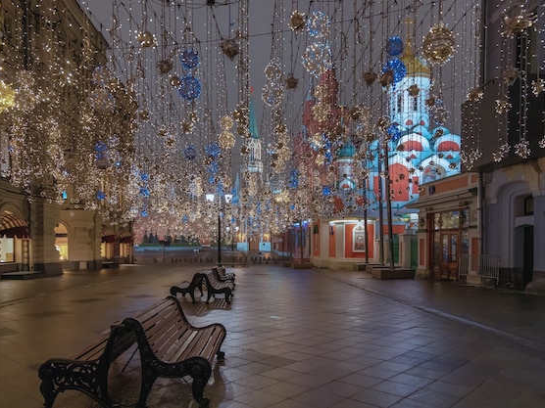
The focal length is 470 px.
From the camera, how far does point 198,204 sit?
4174 centimetres

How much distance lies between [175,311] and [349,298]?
9.35 m

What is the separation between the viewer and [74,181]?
28.9 m

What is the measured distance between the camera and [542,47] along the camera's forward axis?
1592 cm

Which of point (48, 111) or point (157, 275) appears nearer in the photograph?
point (48, 111)

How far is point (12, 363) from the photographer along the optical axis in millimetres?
7199

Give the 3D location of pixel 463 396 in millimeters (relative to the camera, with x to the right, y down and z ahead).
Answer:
(2301, 2331, 5626)

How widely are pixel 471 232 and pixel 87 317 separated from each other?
1616 cm

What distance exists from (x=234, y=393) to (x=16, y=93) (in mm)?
8884

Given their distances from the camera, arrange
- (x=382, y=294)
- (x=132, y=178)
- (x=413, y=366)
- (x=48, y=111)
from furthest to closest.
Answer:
(x=132, y=178) → (x=48, y=111) → (x=382, y=294) → (x=413, y=366)

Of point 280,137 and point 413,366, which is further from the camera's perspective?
point 280,137

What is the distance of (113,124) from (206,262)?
27.2m

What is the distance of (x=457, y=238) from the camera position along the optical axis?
878 inches

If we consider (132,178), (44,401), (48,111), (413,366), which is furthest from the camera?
(132,178)

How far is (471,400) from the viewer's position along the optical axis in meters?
5.49

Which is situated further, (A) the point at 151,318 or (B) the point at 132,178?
(B) the point at 132,178

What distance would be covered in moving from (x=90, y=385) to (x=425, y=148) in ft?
153

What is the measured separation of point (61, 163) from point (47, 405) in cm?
1892

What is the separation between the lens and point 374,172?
42.9 meters

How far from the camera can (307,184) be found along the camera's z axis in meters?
30.4

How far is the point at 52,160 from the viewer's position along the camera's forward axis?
944 inches

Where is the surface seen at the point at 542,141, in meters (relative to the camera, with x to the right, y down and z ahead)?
(8.13, -1.89, 14.03)

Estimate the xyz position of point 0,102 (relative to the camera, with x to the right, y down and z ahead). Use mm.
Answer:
(-6202, -2324, 10604)
